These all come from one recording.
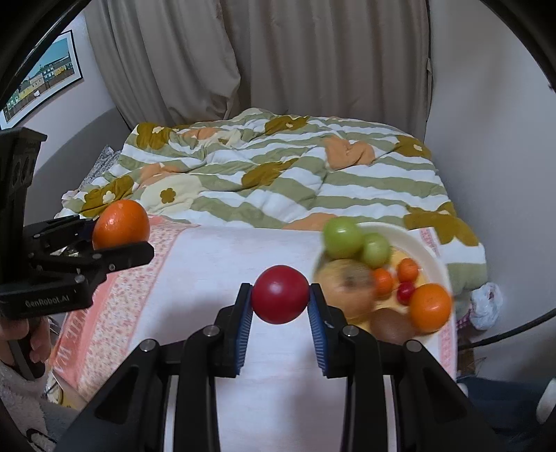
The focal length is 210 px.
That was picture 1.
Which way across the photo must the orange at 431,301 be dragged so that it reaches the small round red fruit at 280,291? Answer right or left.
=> left
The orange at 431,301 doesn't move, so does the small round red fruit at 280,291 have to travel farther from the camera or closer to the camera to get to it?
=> farther
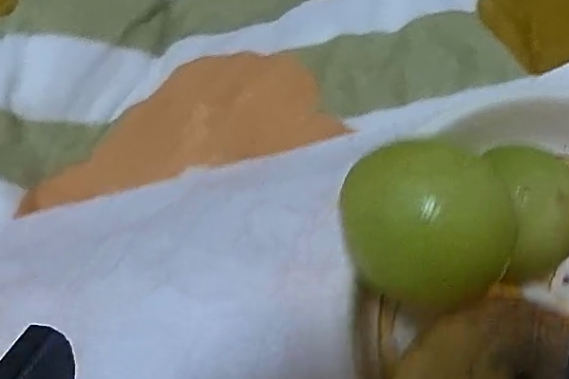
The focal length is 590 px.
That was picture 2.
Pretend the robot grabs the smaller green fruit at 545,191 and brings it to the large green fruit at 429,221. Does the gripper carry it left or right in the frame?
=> left
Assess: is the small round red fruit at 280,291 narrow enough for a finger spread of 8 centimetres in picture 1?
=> Yes.
